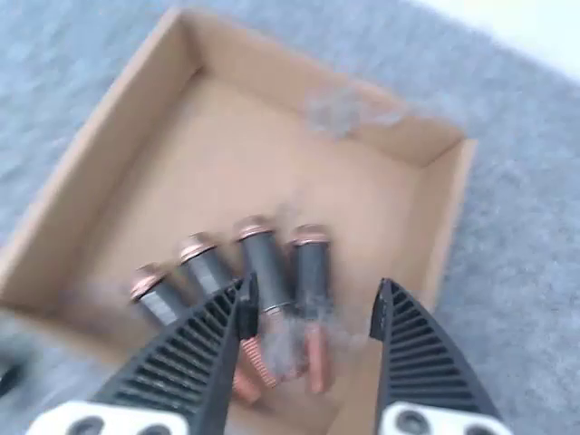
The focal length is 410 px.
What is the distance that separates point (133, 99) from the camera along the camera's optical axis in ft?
0.592

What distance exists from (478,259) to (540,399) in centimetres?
7.1

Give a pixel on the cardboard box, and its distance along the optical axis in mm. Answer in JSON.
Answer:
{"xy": [110, 136], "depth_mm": 175}

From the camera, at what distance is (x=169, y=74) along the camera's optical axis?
0.651 ft

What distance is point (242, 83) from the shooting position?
22.0cm

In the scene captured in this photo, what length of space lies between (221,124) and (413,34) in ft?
0.458

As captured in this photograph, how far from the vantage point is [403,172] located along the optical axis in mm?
222

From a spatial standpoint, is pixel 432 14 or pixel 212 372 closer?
pixel 212 372

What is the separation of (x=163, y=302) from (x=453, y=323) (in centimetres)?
13.7

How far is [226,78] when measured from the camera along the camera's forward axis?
22.1 cm

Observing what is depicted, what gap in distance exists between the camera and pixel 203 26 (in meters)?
0.193

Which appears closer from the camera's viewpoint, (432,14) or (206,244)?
(206,244)

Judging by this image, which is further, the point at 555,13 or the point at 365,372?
the point at 555,13

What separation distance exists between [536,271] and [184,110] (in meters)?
0.205

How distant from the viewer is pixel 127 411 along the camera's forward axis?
7.3 cm

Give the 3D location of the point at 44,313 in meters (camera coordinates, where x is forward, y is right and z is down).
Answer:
(0.175, -0.109, 0.041)

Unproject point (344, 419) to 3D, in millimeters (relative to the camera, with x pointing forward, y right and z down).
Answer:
(178, 20, 87)

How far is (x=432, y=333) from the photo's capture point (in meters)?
0.101
